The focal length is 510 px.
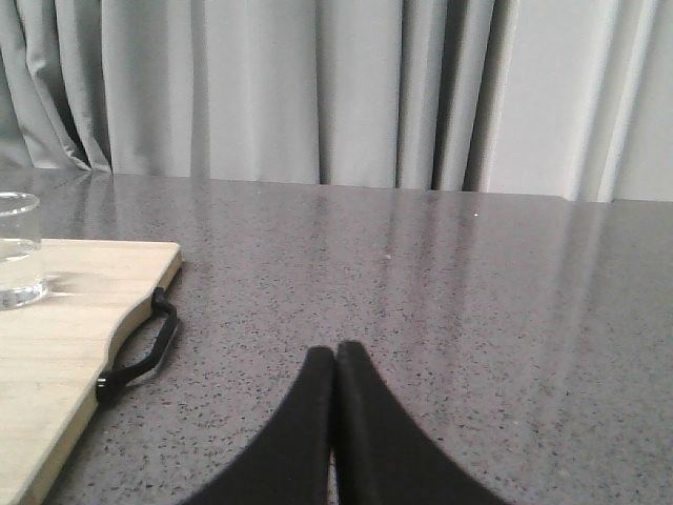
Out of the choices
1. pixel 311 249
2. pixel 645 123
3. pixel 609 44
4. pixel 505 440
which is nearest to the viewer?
pixel 505 440

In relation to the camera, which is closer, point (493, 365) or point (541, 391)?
point (541, 391)

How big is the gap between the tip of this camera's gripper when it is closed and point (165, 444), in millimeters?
159

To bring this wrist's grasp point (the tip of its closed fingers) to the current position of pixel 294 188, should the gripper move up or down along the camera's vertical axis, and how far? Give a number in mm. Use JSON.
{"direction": "up", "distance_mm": 104}

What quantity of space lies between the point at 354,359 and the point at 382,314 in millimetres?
271

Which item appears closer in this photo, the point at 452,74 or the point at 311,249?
the point at 311,249

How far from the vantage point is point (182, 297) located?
37.9 cm

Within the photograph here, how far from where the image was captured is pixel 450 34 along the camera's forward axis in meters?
0.701

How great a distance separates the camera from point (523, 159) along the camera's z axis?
2.412 ft

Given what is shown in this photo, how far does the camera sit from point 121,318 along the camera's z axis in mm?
309

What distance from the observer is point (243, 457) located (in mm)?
72

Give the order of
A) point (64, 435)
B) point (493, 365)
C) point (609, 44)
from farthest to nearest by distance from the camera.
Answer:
point (609, 44) → point (493, 365) → point (64, 435)

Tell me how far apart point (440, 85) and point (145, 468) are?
2.058ft

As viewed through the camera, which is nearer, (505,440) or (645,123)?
(505,440)

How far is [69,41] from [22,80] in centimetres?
8.7

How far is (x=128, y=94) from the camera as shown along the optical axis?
27.33 inches

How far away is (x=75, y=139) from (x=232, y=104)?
22.0 cm

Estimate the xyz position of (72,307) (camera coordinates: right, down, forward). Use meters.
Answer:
(-0.164, 0.040, 0.318)

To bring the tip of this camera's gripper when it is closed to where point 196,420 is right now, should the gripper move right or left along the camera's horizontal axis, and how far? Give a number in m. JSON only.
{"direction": "left", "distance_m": 0.072}

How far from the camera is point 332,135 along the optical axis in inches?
29.05

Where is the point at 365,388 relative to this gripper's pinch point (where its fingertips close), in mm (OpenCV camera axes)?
(4, -6, -26)

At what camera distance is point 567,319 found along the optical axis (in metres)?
0.380

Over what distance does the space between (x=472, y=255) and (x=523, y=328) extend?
0.465 ft

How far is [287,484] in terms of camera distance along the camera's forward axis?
0.065 metres

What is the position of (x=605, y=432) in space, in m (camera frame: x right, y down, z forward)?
(0.134, 0.097, 0.264)

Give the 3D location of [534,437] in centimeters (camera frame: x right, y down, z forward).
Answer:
(9.7, 9.7, 25.8)

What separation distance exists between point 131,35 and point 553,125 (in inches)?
22.73
